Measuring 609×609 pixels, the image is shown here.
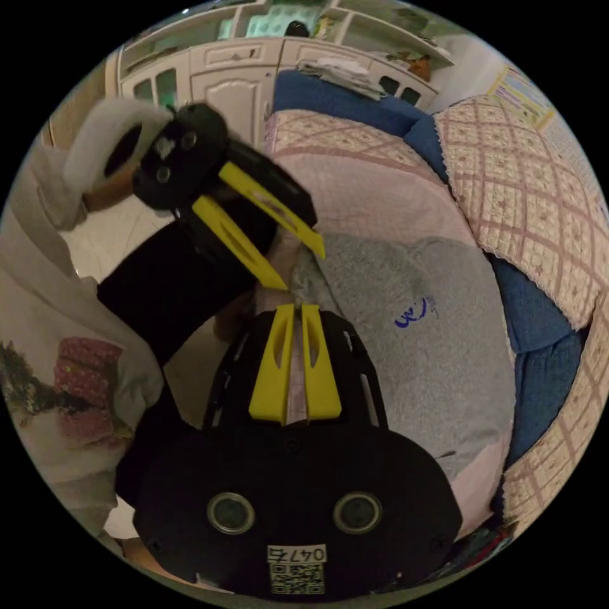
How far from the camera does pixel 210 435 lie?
0.148ft

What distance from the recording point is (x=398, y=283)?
0.887 ft

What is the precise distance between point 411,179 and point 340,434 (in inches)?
25.50

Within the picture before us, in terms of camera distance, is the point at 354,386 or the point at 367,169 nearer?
the point at 354,386

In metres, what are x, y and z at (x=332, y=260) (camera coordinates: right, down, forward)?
(0.037, -0.075, 0.259)

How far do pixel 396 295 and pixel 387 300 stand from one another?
2.2 centimetres

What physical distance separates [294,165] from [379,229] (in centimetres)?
25.4

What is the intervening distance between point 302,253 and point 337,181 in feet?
0.738

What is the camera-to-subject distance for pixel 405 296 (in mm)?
267

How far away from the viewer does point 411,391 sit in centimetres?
22.7

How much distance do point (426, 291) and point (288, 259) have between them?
0.251 m

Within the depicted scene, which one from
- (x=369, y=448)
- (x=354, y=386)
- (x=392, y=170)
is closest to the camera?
(x=369, y=448)

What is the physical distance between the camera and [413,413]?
0.710 feet

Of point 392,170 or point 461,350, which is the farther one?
point 392,170

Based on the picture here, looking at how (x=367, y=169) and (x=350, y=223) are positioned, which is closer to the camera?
(x=350, y=223)

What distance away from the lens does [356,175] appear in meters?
0.352

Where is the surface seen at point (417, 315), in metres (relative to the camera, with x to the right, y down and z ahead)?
(0.183, 0.008, 0.264)

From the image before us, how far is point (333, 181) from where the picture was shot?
1.081 feet

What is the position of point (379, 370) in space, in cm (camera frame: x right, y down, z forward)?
(10.1, 8.4, 23.0)

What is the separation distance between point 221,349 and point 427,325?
31.71 inches

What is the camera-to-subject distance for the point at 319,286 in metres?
0.252

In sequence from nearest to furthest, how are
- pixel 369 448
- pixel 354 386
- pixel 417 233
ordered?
pixel 369 448
pixel 354 386
pixel 417 233

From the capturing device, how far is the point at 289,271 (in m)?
0.260
